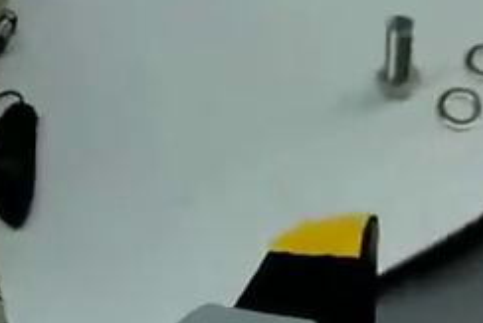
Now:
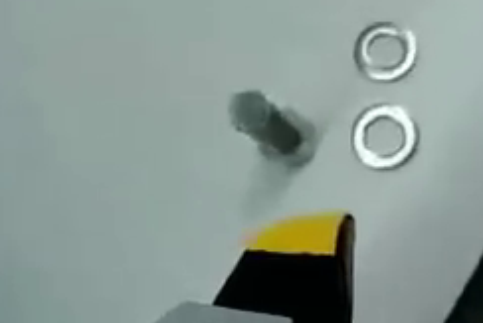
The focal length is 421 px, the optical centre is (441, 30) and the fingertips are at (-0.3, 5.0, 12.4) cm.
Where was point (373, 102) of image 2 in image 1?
[464, 86]
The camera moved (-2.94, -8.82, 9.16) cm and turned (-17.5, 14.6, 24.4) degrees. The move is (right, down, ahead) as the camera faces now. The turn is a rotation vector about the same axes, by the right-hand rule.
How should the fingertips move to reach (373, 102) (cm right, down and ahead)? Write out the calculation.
Same point in image 1: (464, 86)
Lens distortion: small
With the camera's turn undone = (464, 86) rotated by (17.5, -14.6, -24.4) degrees = (352, -32)
Disparity in y = -32 - 102 = -134 px
Pixels from centre = -32 - 30 = -62 px
Depth = (focal length · move down - pixels from centre · move ahead) / disparity = (421 · (-8.82) - (-62) · 9.16) / (-134) = (-3713.22 - (-567.92)) / (-134) = -3145.3 / (-134) = 23.5 cm
Right of the camera ≈ -3.9 cm
Down from the camera ≈ 4.1 cm
Offset = (right, down, depth) - fingertips = (-3.9, 4.1, 23.5) - (-0.3, 5.0, 12.4) = (-3.6, -0.9, 11.1) cm
Between the fingers? no
